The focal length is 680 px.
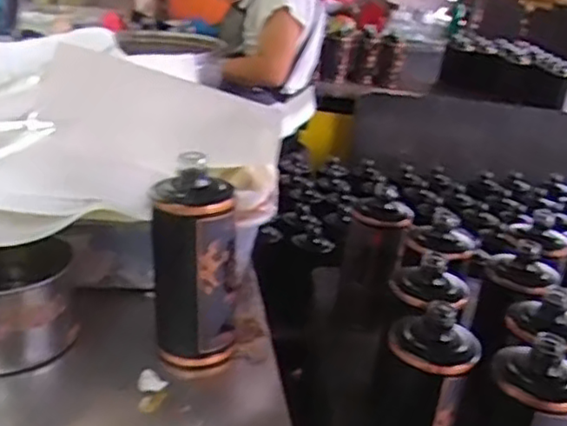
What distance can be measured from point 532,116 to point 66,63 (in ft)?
5.565

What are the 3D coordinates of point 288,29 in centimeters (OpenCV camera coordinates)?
(1.4, -50.1, 187.1)

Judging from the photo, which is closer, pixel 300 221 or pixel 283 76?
pixel 300 221

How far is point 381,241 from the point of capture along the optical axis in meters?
0.857

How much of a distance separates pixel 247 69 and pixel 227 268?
142.2cm

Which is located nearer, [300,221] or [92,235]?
[92,235]

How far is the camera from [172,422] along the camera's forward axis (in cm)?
57.8

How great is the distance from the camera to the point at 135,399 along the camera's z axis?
60.1cm

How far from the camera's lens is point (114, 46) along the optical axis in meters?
1.044

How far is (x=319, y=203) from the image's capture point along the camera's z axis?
5.042 ft

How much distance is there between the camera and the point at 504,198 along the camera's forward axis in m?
1.616

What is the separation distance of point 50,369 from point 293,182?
1007 millimetres

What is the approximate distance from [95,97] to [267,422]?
52.6 cm

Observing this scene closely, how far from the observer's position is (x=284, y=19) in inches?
73.30

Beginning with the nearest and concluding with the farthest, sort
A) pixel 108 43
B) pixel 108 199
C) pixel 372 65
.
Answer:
1. pixel 108 199
2. pixel 108 43
3. pixel 372 65

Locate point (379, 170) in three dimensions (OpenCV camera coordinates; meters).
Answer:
(0.238, -0.105, 1.707)

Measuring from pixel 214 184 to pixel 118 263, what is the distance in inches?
7.45

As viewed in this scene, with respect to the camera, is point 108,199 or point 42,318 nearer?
point 42,318

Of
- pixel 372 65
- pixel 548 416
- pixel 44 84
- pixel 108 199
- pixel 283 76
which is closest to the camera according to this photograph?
pixel 548 416

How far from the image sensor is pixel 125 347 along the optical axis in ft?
2.178

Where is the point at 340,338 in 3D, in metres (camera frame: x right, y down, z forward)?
(0.077, 0.168, 0.913)

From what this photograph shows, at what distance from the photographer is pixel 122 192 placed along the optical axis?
70.6 centimetres

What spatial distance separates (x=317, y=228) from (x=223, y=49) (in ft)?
1.256
